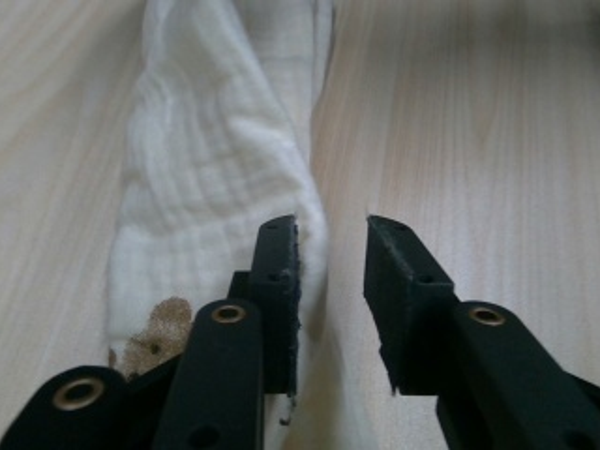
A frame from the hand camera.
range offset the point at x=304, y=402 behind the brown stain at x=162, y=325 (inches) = 1.0
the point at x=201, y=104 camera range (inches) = 5.4
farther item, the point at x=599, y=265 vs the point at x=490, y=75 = point at x=490, y=75
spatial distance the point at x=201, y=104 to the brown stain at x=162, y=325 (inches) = 3.0
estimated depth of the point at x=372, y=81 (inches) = 7.3
